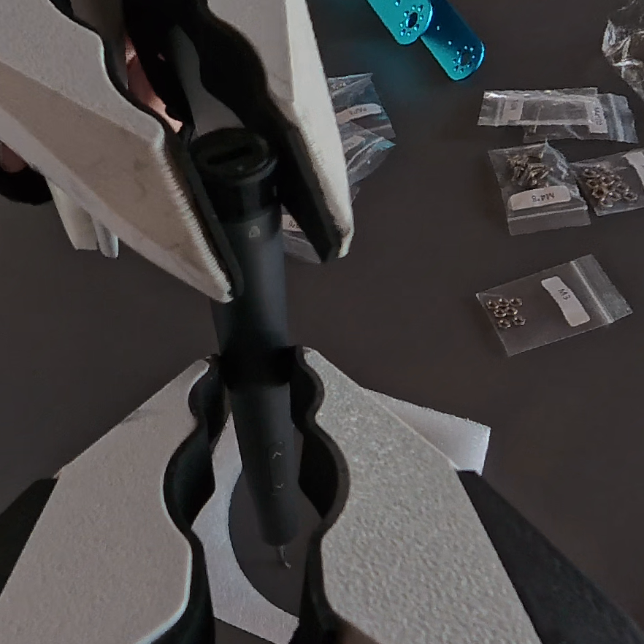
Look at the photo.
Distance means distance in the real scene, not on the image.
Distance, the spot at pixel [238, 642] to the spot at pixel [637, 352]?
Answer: 23.1 centimeters
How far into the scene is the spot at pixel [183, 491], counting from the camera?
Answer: 9.4 centimeters
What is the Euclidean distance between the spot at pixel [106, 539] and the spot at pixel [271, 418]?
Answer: 6.6 centimeters
